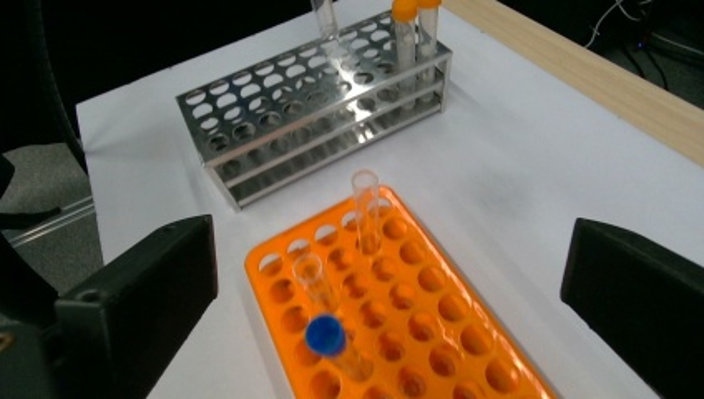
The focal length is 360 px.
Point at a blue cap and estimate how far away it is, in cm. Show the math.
Pixel: (324, 331)
Endpoints: (325, 315), (325, 354)
Size in the image = 354 − 315 = 39 px
Real size ≈ 1.6 cm
Distance = focal length × real size ÷ size in the image = 360 × 1.6 ÷ 39 = 14.8 cm
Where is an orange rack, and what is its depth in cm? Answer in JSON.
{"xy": [424, 328], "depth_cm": 22.4}
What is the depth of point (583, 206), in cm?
30.8
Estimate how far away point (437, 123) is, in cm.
38.4
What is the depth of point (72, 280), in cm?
109.3
